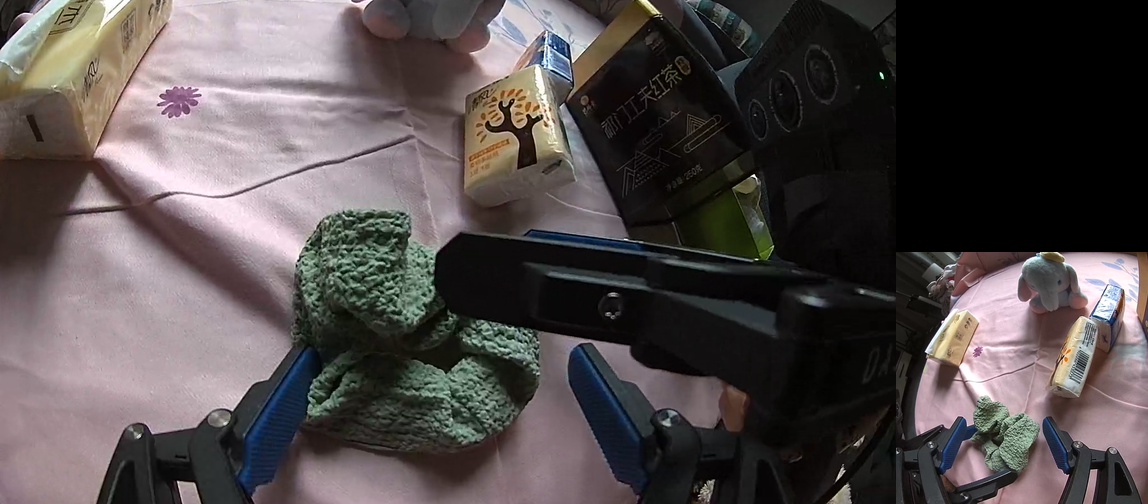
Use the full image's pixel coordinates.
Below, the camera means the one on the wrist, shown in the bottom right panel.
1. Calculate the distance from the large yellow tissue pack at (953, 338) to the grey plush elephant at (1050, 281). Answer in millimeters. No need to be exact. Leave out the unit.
203
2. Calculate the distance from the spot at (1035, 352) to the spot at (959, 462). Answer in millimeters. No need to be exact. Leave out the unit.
211
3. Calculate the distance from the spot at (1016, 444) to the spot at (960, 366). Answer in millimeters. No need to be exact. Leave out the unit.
198
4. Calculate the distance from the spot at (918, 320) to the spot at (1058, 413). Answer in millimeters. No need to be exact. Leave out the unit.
2361
